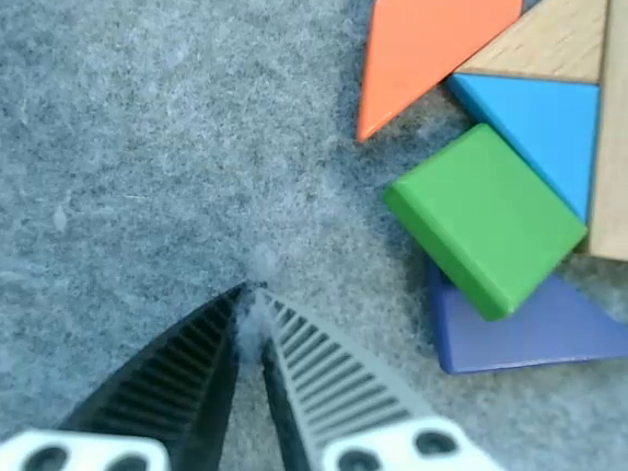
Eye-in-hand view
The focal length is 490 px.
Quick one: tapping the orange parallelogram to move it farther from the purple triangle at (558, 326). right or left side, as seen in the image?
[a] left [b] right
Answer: b
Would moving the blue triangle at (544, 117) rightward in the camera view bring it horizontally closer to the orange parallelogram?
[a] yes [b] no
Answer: b
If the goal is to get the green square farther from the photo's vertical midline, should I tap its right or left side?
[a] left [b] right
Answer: a
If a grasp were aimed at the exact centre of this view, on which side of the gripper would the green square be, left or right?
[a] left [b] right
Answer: b
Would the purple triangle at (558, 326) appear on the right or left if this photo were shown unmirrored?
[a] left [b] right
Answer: b
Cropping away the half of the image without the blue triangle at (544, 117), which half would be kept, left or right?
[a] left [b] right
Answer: b
